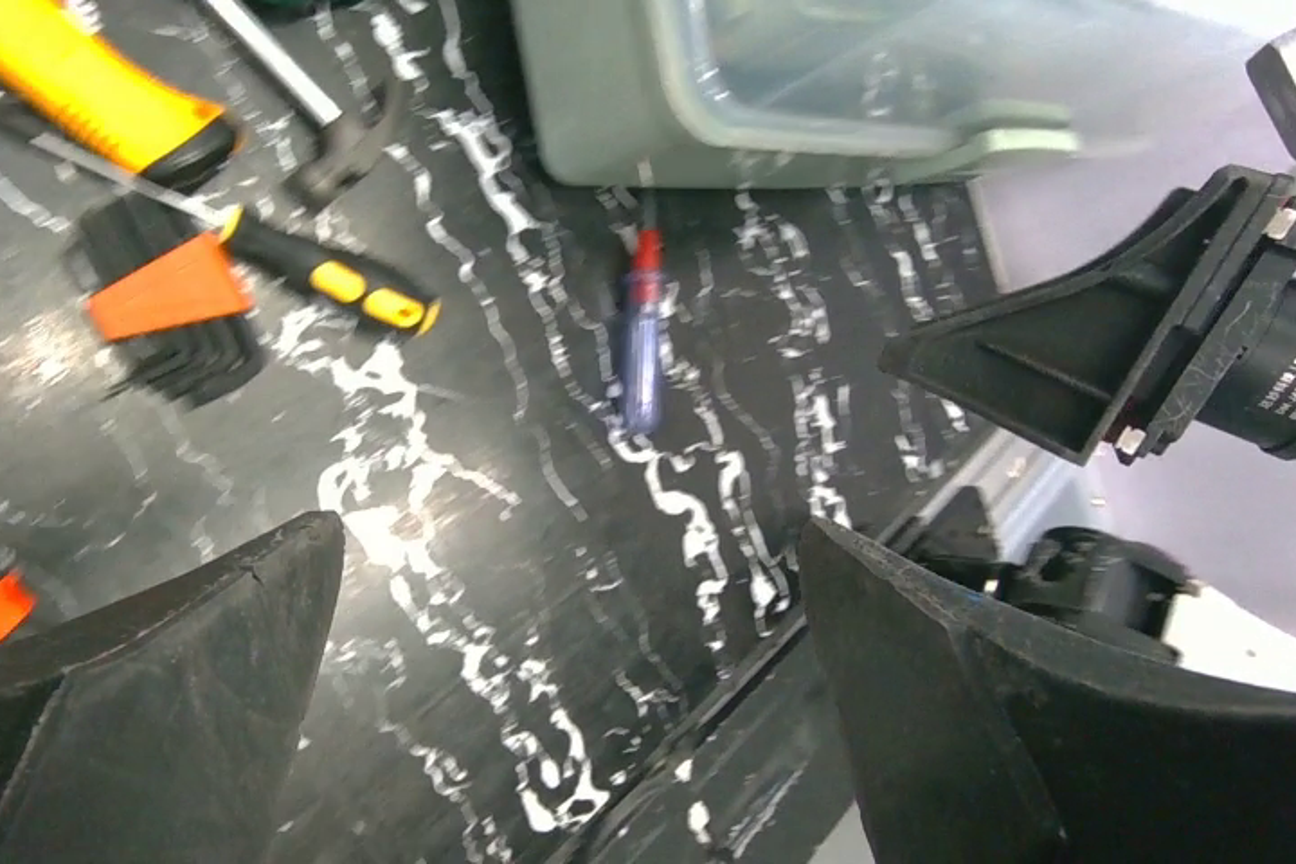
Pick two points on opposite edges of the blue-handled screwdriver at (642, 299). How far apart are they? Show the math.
Physical size: about 12.1 cm
Edges: (640, 433), (644, 204)
Apparent size = sqrt((644 - 640)^2 + (433 - 204)^2) = 229 px
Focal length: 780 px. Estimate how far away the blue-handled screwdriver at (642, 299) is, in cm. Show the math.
Depth = focal length * physical size / apparent size = 780 * 12.1 / 229 = 41.2 cm
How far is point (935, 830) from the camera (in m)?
0.094
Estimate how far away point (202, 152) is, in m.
0.272
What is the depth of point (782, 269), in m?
0.471
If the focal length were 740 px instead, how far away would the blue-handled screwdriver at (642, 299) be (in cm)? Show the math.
Depth = focal length * physical size / apparent size = 740 * 12.1 / 229 = 39.1 cm
